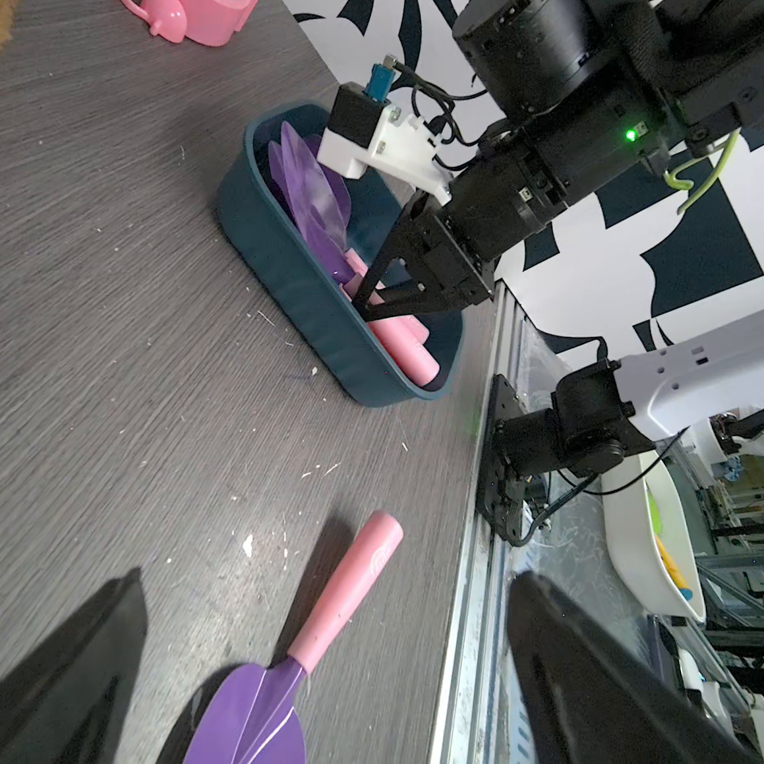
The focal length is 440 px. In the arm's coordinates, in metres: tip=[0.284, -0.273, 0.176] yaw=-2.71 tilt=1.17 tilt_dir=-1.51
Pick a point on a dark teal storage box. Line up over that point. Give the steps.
Dark teal storage box: at (256, 224)
Going straight down, the gripper lands at: (87, 627)
Offset right in the image ~ 0.040 m
Offset up in the image ~ 0.229 m
Image right, in the arm's axes = (cos(yaw), sin(yaw)) = (cos(-2.71), sin(-2.71)) = (-0.908, -0.418)
Image up, in the arm's axes = (-sin(yaw), cos(yaw)) = (0.418, -0.908)
Move = offset right * image right + offset up * image up = 0.040 * (-0.908, -0.418) + 0.229 * (0.418, -0.908) = (0.059, -0.225) m
Goal = tip + move = (0.284, -0.273) + (0.059, -0.225) = (0.343, -0.498) m
Distance to move = sqrt(0.059**2 + (-0.225)**2) = 0.233 m
Already lined up (within 0.02 m)? 0.233 >= 0.02, so no
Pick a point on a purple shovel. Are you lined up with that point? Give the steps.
Purple shovel: at (248, 729)
Going straight down, the gripper lands at: (87, 627)
Offset right in the image ~ 0.089 m
Offset up in the image ~ -0.041 m
Image right, in the arm's axes = (cos(yaw), sin(yaw)) = (cos(-2.71), sin(-2.71)) = (-0.908, -0.418)
Image up, in the arm's axes = (-sin(yaw), cos(yaw)) = (0.418, -0.908)
Move = offset right * image right + offset up * image up = 0.089 * (-0.908, -0.418) + (-0.041) * (0.418, -0.908) = (-0.098, 0.000) m
Goal = tip + move = (0.284, -0.273) + (-0.098, 0.000) = (0.186, -0.273) m
Distance to move = sqrt((-0.098)**2 + 0.000**2) = 0.098 m
Lined up (within 0.02 m)? 0.098 >= 0.02, so no
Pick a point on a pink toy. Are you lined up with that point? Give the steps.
Pink toy: at (182, 7)
Going straight down, the gripper lands at: (87, 627)
Offset right in the image ~ -0.046 m, after correcting for the viewing angle (in raw pixels, the point is right of the landing spot)
Offset up in the image ~ 0.421 m
Image right, in the arm's axes = (cos(yaw), sin(yaw)) = (cos(-2.71), sin(-2.71)) = (-0.908, -0.418)
Image up, in the arm's axes = (-sin(yaw), cos(yaw)) = (0.418, -0.908)
Move = offset right * image right + offset up * image up = -0.046 * (-0.908, -0.418) + 0.421 * (0.418, -0.908) = (0.218, -0.363) m
Goal = tip + move = (0.284, -0.273) + (0.218, -0.363) = (0.502, -0.636) m
Distance to move = sqrt(0.218**2 + (-0.363)**2) = 0.423 m
Lined up (within 0.02 m)? 0.423 >= 0.02, so no
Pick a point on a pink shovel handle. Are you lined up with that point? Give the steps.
Pink shovel handle: at (380, 537)
Going straight down, the gripper lands at: (87, 627)
Offset right in the image ~ 0.161 m
Offset up in the image ~ 0.050 m
Image right, in the arm's axes = (cos(yaw), sin(yaw)) = (cos(-2.71), sin(-2.71)) = (-0.908, -0.418)
Image up, in the arm's axes = (-sin(yaw), cos(yaw)) = (0.418, -0.908)
Move = offset right * image right + offset up * image up = 0.161 * (-0.908, -0.418) + 0.050 * (0.418, -0.908) = (-0.125, -0.113) m
Goal = tip + move = (0.284, -0.273) + (-0.125, -0.113) = (0.159, -0.386) m
Distance to move = sqrt((-0.125)**2 + (-0.113)**2) = 0.169 m
Lined up (within 0.02 m)? 0.169 >= 0.02, so no
